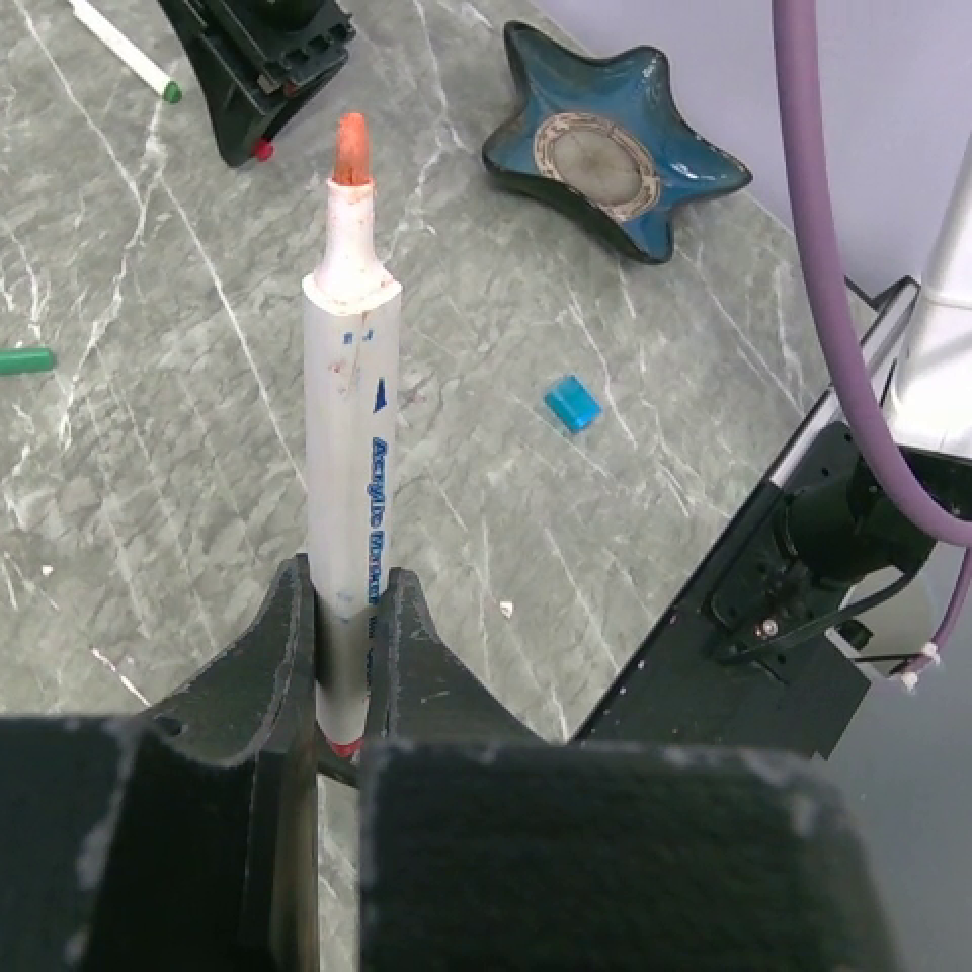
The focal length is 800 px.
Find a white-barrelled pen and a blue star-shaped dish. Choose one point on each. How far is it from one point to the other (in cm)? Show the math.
White-barrelled pen: at (353, 294), depth ~ 9.4 cm
Blue star-shaped dish: at (596, 142), depth ~ 60.7 cm
Gap across the image ~ 29.3 cm
Depth gap = 60.7 - 9.4 = 51.3 cm
Total distance = sqrt(gap across the image**2 + depth gap**2) = sqrt(29.3**2 + 51.3**2) = 59.1 cm
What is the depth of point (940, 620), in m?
0.527
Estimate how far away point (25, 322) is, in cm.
43.6
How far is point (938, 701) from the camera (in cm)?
50.3
